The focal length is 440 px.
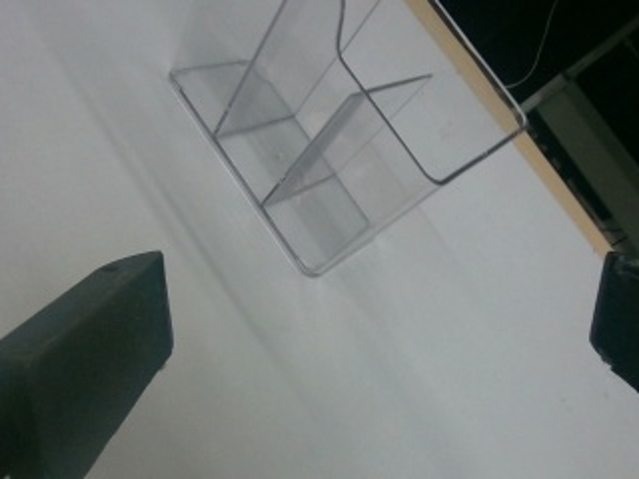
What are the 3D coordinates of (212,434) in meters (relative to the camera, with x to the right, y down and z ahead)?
(-0.038, 0.069, 0.155)

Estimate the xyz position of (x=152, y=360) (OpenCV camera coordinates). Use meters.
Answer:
(-0.032, 0.024, 0.086)

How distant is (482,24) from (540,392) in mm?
1480

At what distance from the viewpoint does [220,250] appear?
7.46 inches

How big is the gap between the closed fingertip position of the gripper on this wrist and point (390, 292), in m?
0.12

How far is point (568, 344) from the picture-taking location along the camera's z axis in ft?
0.95

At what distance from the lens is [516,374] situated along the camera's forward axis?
250 mm

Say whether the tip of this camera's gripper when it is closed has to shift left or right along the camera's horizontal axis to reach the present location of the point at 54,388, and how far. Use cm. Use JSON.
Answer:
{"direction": "left", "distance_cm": 4.9}

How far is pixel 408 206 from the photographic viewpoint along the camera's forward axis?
0.15 meters

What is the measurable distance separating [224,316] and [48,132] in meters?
0.10

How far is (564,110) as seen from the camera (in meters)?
1.40

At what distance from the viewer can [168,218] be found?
0.603 feet

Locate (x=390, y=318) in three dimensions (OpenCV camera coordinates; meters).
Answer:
(0.036, 0.040, 0.220)

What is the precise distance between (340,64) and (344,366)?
0.13 meters

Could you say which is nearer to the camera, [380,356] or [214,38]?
[214,38]

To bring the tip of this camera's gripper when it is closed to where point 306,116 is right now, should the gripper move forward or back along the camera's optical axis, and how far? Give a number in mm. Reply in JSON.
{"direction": "forward", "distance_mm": 54}

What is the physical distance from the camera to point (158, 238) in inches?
7.00

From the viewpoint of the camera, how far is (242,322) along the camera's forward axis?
7.07 inches

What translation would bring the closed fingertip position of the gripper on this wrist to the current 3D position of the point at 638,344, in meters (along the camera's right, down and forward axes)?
(0.041, 0.012, -0.040)

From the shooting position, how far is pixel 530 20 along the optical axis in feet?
4.32

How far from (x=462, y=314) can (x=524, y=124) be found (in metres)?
0.12

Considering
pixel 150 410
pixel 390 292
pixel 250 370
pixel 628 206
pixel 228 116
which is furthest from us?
pixel 628 206

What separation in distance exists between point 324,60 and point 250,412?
131 mm

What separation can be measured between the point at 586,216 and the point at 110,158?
446 millimetres

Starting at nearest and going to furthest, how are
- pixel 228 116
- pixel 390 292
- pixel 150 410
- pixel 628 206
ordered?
pixel 150 410
pixel 228 116
pixel 390 292
pixel 628 206

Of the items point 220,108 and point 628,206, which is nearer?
point 220,108

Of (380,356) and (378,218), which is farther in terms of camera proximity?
(380,356)
